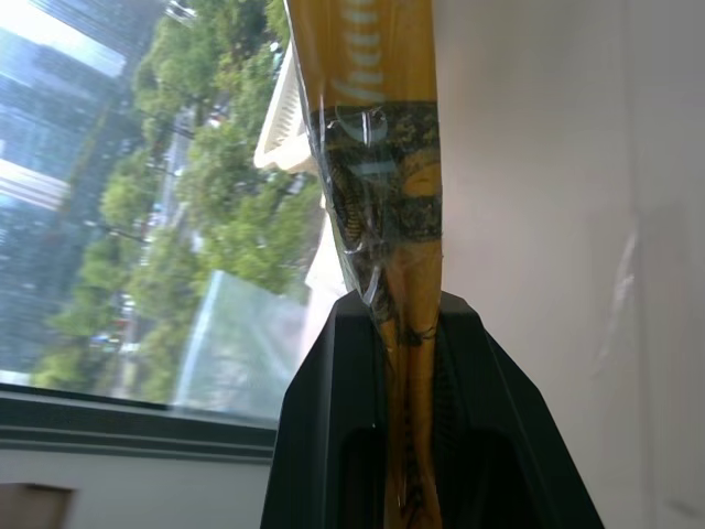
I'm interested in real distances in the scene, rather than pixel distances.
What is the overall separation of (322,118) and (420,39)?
0.019m

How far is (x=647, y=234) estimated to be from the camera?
25.9cm

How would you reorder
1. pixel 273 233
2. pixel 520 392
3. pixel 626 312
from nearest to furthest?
pixel 520 392, pixel 626 312, pixel 273 233

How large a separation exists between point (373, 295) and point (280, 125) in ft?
1.754

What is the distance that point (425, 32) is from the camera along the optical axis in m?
0.065

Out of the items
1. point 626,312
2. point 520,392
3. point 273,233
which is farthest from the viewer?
point 273,233

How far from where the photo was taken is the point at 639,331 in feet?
0.815

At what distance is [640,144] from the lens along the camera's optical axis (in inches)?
10.92

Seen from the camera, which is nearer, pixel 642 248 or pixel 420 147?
pixel 420 147

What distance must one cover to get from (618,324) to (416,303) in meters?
0.245

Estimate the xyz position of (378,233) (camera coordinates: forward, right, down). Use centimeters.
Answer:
(6.7, 0.4, -0.5)

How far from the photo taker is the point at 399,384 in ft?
0.223

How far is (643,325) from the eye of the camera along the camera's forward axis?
9.73 inches

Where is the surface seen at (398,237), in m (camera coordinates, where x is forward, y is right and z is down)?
(0.066, 0.007, -0.004)

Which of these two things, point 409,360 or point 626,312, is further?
point 626,312

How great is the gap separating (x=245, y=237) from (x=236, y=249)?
2.8 cm

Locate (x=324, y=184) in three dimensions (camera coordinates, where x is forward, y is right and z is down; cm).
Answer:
(6.9, -0.4, -1.3)

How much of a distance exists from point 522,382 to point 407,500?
0.027m

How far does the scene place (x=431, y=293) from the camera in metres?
0.067

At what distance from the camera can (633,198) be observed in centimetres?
27.1

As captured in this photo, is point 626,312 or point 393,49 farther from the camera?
point 626,312

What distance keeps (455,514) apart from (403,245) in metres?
0.039

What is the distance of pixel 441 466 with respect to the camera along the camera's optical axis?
6.4 centimetres
